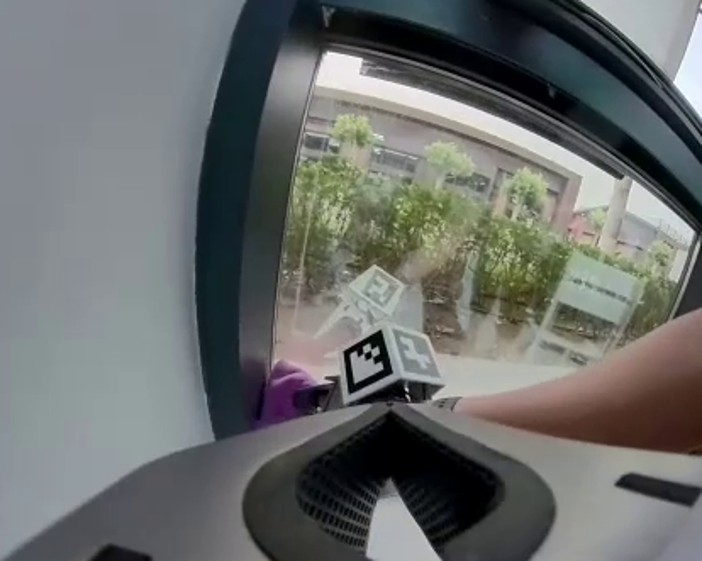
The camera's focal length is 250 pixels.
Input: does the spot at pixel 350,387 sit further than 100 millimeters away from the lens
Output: Yes.
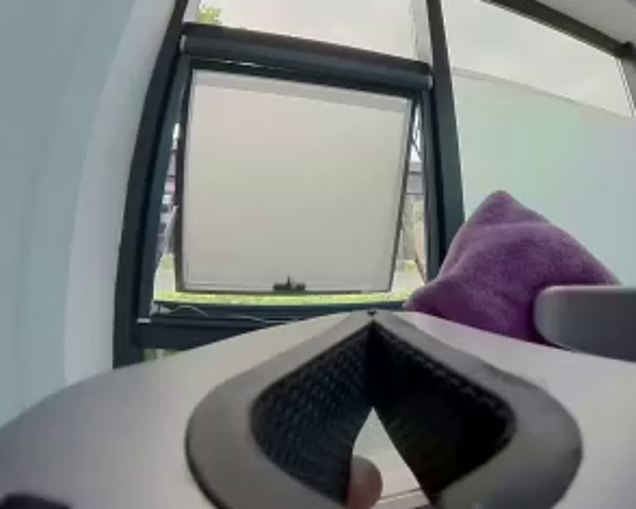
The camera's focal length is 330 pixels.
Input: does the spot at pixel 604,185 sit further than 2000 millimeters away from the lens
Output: No.
